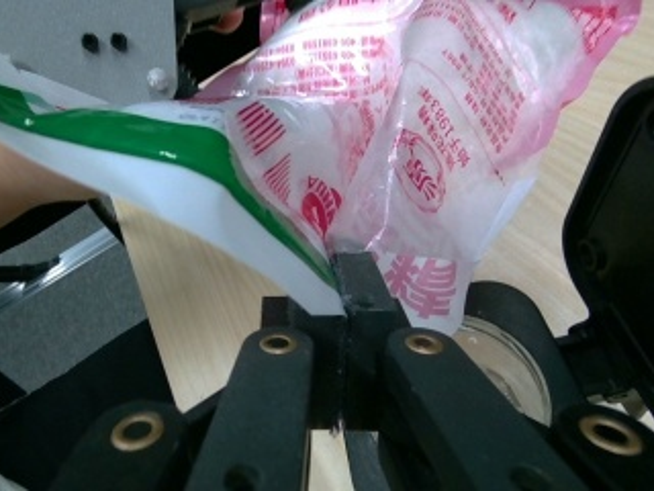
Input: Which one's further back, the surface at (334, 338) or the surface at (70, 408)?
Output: The surface at (70, 408).
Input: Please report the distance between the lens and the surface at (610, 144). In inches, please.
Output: 4.6 inches.
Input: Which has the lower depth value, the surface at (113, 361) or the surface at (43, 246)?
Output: The surface at (113, 361).
